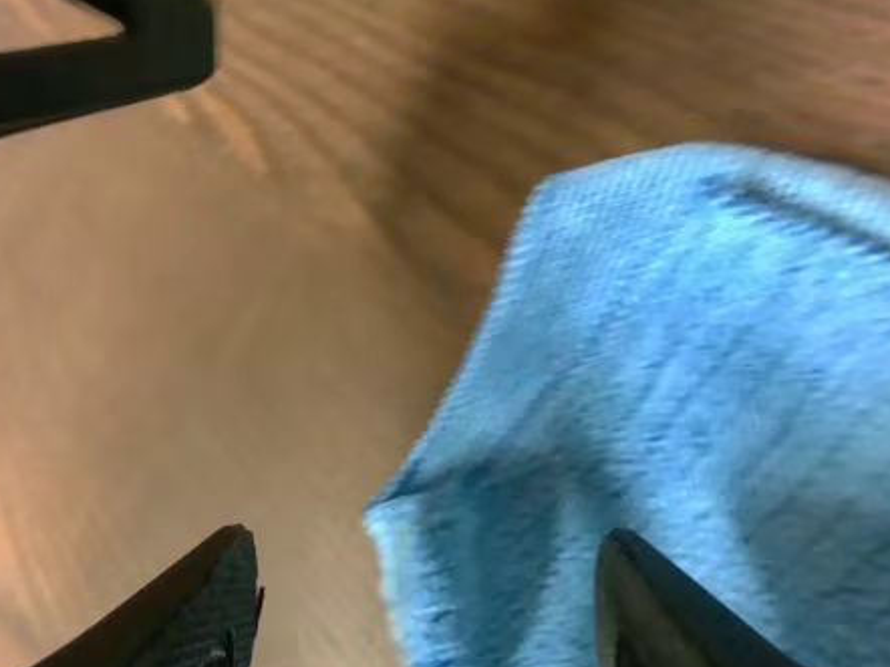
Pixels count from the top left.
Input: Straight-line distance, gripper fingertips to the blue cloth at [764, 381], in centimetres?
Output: approximately 9.3 centimetres
